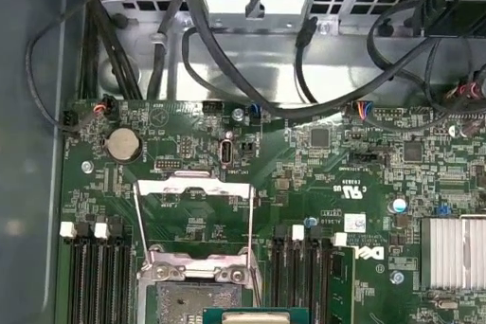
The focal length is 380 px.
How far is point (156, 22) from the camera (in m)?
0.258
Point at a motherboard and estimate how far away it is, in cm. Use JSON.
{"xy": [399, 235], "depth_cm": 23.0}
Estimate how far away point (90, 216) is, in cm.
23.5
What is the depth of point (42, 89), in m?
0.216
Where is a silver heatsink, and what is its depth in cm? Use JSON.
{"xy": [461, 249], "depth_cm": 21.7}
